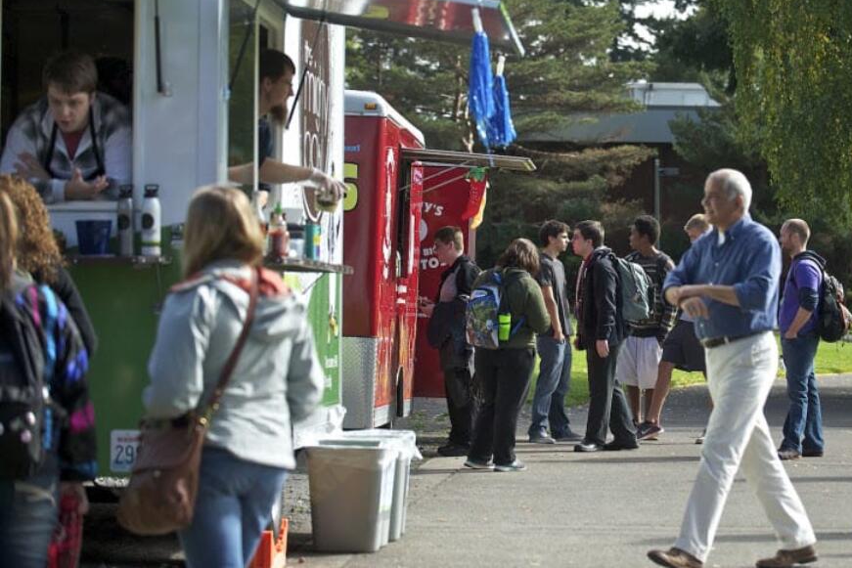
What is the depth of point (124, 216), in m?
8.03
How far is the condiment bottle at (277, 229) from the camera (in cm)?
869.5
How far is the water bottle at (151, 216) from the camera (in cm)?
801.6
